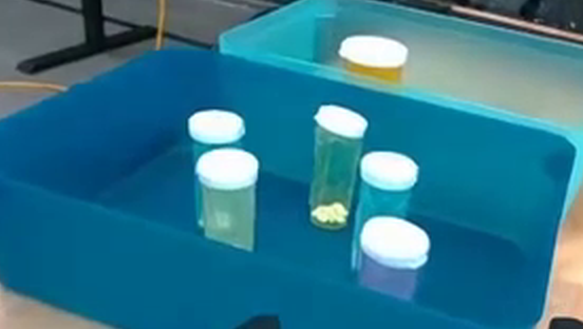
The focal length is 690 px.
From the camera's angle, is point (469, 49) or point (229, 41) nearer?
point (229, 41)

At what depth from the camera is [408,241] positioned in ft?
0.862

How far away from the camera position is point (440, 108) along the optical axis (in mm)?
383

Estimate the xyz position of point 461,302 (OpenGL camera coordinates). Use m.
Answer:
(0.086, -0.070, -0.334)

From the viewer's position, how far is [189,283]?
0.891 ft

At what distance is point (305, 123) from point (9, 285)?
18.9 cm

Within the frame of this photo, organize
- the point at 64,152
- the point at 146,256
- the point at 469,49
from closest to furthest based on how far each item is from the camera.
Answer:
the point at 146,256, the point at 64,152, the point at 469,49

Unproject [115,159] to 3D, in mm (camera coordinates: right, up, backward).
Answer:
(-100, 2, -405)

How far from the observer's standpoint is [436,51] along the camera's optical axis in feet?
1.817

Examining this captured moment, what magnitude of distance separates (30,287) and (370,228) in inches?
6.33

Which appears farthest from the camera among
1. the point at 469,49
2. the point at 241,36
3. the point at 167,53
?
the point at 469,49

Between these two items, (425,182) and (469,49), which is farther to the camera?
(469,49)

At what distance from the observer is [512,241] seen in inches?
15.24

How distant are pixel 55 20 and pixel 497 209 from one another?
8.943ft

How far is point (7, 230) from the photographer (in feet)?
0.999

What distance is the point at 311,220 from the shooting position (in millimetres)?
393

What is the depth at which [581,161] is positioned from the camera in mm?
365

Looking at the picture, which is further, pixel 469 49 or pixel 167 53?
pixel 469 49

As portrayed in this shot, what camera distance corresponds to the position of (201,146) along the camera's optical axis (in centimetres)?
35.5

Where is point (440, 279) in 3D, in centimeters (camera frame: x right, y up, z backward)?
(7.8, -6.0, -35.0)

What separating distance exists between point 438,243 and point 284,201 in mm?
95

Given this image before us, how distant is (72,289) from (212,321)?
71 millimetres

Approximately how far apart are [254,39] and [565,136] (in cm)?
22.2
